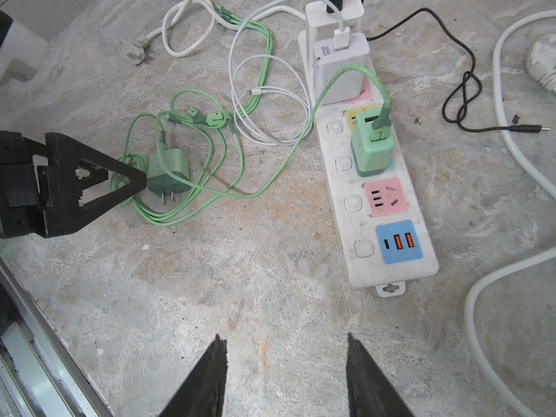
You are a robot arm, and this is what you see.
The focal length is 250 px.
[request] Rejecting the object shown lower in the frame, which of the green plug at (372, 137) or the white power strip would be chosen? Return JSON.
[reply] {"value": "the green plug"}
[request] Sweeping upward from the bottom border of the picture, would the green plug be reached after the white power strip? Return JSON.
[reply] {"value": "yes"}
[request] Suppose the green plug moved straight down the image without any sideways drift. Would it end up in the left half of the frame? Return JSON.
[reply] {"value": "no"}
